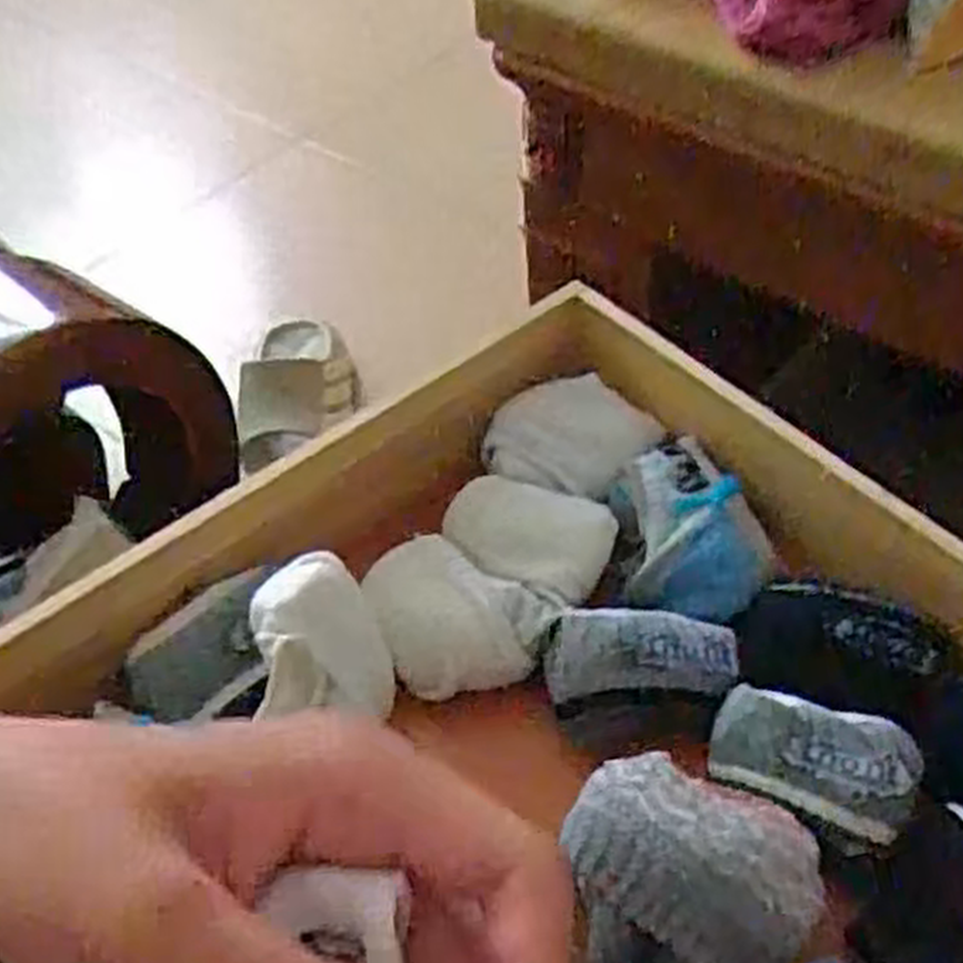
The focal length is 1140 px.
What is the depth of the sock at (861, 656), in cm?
50.1
